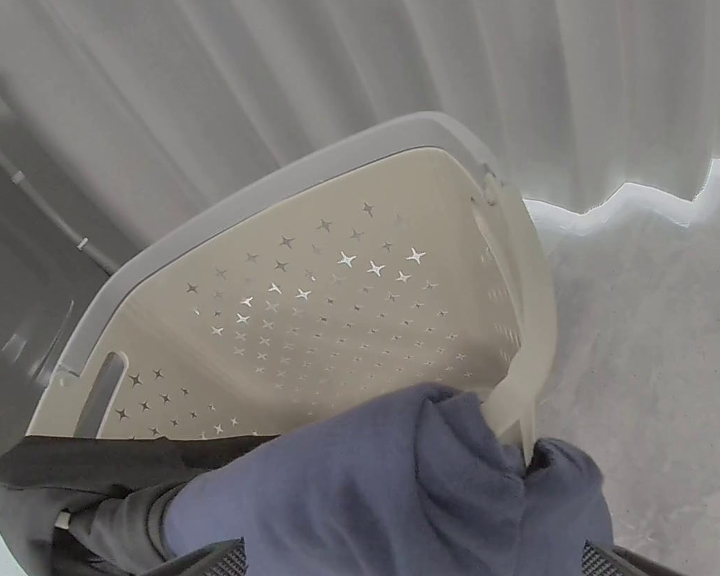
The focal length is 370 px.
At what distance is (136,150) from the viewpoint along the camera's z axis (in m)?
0.65

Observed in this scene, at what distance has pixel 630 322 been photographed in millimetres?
428

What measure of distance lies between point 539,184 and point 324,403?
517mm

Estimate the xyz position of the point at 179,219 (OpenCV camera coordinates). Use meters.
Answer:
(-0.372, -0.150, 0.736)

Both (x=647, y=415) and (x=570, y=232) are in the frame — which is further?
(x=570, y=232)

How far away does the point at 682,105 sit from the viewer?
421 millimetres

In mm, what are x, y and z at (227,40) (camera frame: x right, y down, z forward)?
(-210, -391, 521)

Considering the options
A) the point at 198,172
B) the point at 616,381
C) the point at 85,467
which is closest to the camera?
the point at 85,467

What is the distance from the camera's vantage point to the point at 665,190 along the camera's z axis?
20.84 inches

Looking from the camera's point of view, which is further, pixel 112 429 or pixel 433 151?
pixel 112 429

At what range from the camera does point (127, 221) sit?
689 millimetres

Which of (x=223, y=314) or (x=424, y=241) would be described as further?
(x=223, y=314)

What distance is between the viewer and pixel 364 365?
448mm

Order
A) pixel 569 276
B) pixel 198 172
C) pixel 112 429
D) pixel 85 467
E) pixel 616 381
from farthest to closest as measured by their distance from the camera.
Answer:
1. pixel 198 172
2. pixel 569 276
3. pixel 616 381
4. pixel 112 429
5. pixel 85 467

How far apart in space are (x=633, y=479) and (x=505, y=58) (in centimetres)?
57.0

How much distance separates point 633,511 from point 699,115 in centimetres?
58.5

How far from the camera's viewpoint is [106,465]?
21.8cm

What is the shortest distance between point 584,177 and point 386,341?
43.6 centimetres

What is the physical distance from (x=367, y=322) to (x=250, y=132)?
1.470 ft

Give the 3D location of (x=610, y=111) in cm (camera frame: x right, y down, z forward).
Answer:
(36.8, -28.8, 46.7)

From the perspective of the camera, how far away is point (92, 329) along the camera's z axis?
32.4 centimetres

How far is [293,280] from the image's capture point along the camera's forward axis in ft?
1.18

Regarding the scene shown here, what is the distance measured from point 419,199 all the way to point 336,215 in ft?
0.23
